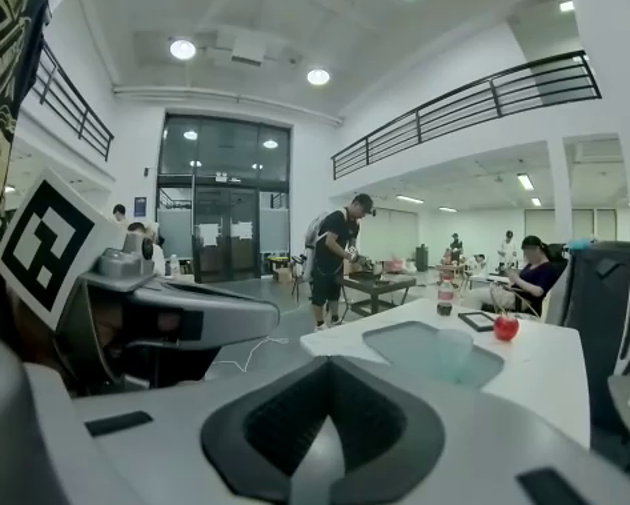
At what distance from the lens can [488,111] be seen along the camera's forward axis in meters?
2.026

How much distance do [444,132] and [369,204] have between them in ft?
8.219

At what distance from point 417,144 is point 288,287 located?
3.909m

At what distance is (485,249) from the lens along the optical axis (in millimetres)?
4763

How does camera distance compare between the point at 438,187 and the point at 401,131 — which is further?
the point at 438,187

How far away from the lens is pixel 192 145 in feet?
14.478

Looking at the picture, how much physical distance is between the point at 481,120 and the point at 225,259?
5.994m

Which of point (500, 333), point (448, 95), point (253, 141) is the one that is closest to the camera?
point (500, 333)

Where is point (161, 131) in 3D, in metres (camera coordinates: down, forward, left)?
(-3.000, 3.896, 3.805)

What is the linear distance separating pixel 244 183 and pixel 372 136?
346.8 cm

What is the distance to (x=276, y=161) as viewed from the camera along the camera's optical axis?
5.497 m

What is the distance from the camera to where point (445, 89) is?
260.4 cm

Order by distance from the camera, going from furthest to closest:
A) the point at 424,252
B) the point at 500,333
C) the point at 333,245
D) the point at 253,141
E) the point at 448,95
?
1. the point at 424,252
2. the point at 253,141
3. the point at 448,95
4. the point at 333,245
5. the point at 500,333

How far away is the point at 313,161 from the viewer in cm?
568.5

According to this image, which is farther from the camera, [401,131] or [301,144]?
[301,144]

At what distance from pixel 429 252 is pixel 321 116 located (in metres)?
5.675

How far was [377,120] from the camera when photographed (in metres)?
4.202

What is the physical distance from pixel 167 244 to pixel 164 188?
135.7 centimetres

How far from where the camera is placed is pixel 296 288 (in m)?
3.753

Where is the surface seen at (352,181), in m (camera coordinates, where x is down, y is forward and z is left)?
(-1.878, 5.089, -0.970)

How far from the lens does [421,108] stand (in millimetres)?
3070

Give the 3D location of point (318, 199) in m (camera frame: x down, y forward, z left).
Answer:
(-1.581, 5.827, -0.109)

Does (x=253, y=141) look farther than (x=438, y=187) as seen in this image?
Yes
